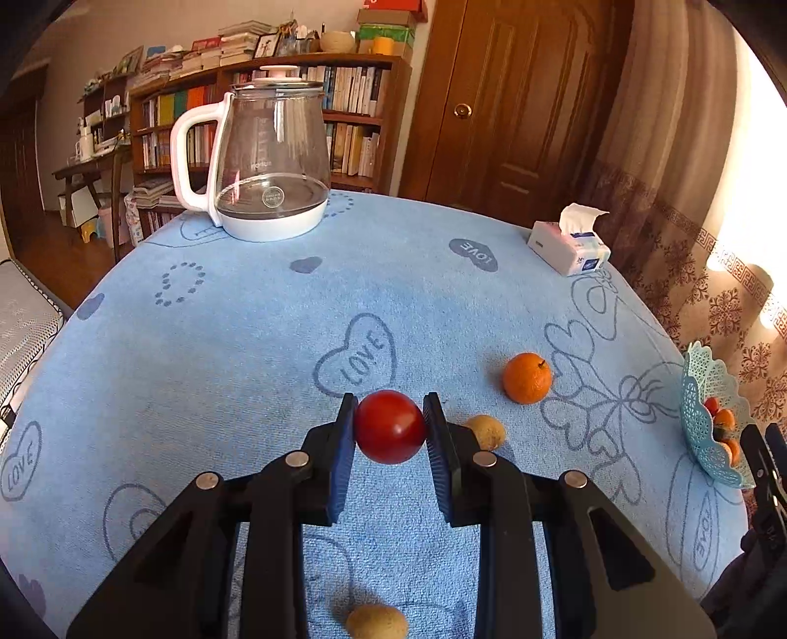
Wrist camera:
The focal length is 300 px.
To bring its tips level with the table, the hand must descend 2.3 in.
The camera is 6.8 in above the table.
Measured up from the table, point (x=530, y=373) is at 1.0 in.
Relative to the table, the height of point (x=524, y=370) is 1.0 in.
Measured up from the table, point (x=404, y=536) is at 0.0 in.
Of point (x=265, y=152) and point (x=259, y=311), point (x=265, y=152) is higher.
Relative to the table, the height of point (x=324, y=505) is 3.7 in.
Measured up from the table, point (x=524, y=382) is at 0.8 in.
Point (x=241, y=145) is 4.2 in above the table.
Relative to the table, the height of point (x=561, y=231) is 1.9 in.
